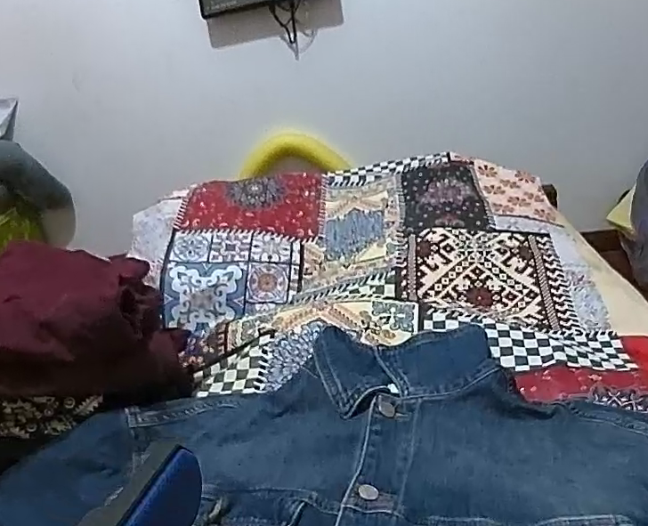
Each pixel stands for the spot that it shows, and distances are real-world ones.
Operator: Can you measure the spot at pixel (x=400, y=53) to the spot at pixel (x=328, y=424)? Round it.
Robot: 133 cm
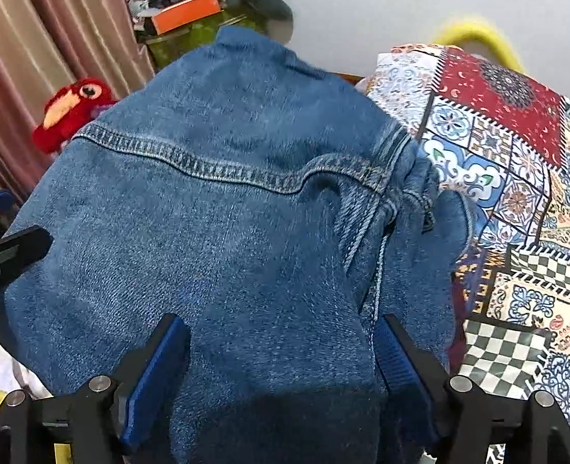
Operator: Can you measure the spot at pixel (x=198, y=274) to the spot at pixel (x=193, y=148)? Round it.
Robot: 7 cm
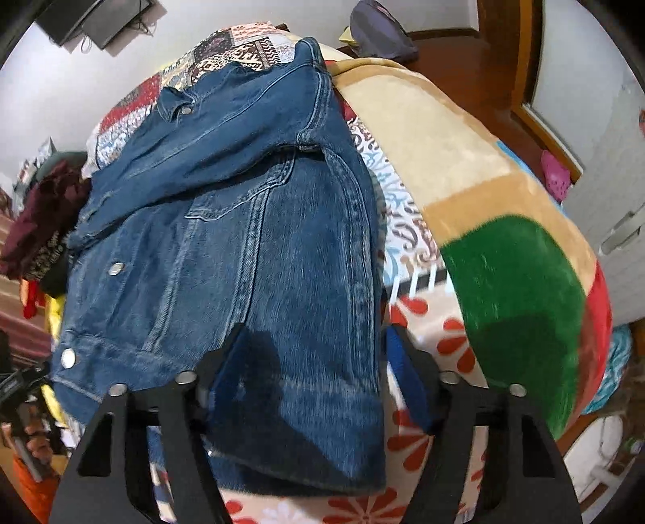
Operator: Can you measure the spot at pixel (x=194, y=274) to the spot at pixel (x=160, y=207)? Round it.
Robot: 13 cm
